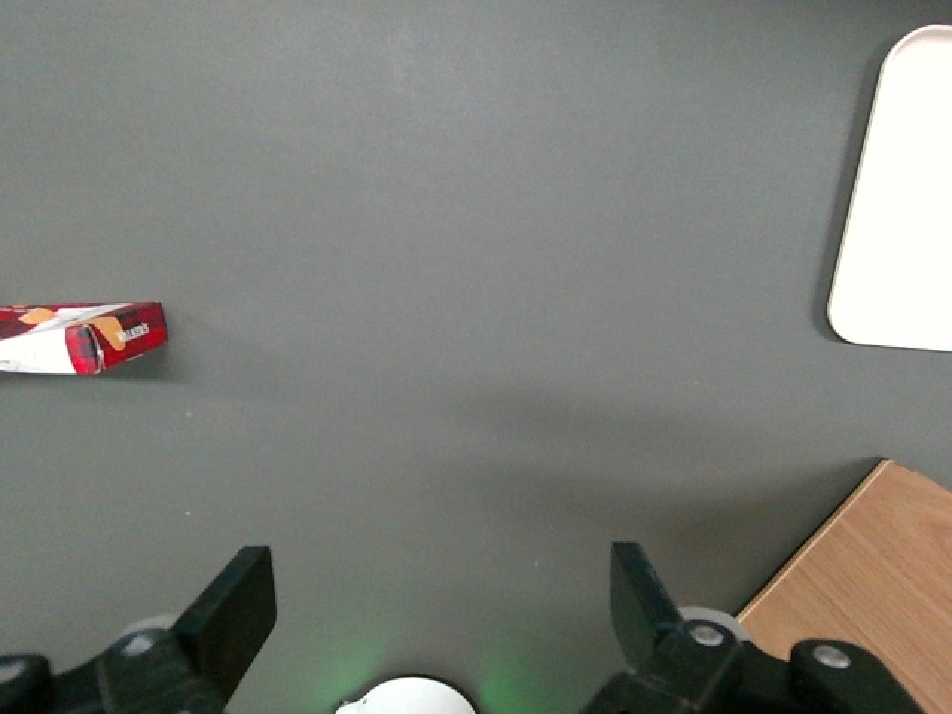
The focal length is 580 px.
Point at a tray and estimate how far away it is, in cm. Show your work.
Position in the image: (899, 195)
Edges: (888, 52), (888, 345)
Apparent size = 345 - 52 = 293 px
True size ≈ 25.3 cm
Distance = focal length · true size / apparent size = 580 · 25.3 / 293 = 50.1 cm
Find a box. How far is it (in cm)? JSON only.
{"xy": [84, 339], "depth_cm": 46.3}
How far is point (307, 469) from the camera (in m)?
0.589
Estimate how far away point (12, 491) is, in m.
0.602
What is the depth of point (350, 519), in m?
0.602
